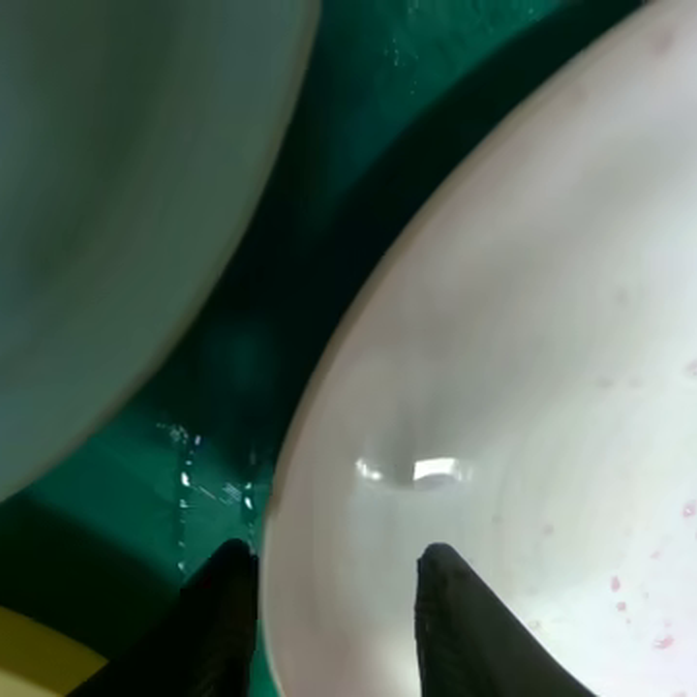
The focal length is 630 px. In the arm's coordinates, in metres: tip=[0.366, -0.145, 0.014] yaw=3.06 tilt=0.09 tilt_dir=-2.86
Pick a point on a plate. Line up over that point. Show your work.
Plate: at (626, 403)
Where the gripper would land: (328, 525)
Offset right in the image: about 0.052 m
Offset up in the image: about 0.018 m
Image right, in the arm's axes = (cos(yaw), sin(yaw)) = (cos(3.06), sin(3.06)) = (-0.997, 0.082)
Image up, in the arm's axes = (-sin(yaw), cos(yaw)) = (-0.082, -0.997)
Move = offset right * image right + offset up * image up = 0.052 * (-0.997, 0.082) + 0.018 * (-0.082, -0.997) = (-0.053, -0.014) m
Target = tip + move = (0.366, -0.145) + (-0.053, -0.014) = (0.313, -0.159) m
Length of the move = sqrt((-0.053)^2 + (-0.014)^2) = 0.055 m
Lined up to begin with (within 0.02 m)? 0.055 >= 0.02, so no
